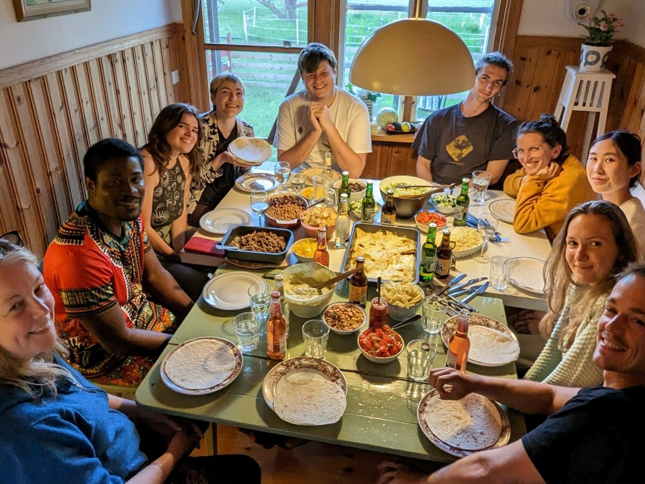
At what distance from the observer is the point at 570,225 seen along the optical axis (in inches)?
66.0

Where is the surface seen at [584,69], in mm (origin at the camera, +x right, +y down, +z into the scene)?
(1812, -1193, 3310)

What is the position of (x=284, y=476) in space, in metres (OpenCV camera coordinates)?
(-0.17, 1.03, 2.09)

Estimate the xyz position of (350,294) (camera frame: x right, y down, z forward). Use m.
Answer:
(0.11, 0.20, 1.82)

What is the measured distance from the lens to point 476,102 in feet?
10.3

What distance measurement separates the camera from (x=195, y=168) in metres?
2.88

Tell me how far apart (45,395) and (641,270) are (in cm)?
155

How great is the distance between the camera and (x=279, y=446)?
7.16 ft

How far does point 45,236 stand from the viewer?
104 inches

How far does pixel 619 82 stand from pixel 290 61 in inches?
100

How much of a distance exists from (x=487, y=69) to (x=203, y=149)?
1867 mm

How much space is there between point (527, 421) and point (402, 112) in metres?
2.97

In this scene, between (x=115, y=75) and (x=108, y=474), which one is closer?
(x=108, y=474)

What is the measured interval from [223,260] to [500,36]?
9.36 ft

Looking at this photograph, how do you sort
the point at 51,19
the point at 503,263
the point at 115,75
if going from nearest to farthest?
the point at 503,263 < the point at 51,19 < the point at 115,75

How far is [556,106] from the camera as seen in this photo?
3.67m

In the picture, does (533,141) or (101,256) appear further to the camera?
(533,141)

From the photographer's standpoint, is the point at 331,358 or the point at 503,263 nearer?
the point at 331,358

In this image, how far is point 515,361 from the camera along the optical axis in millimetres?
1672

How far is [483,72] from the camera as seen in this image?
3021 millimetres

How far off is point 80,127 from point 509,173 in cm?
315

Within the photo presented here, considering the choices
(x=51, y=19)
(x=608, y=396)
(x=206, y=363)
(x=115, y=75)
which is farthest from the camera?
(x=115, y=75)

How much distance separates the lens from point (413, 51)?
5.50ft
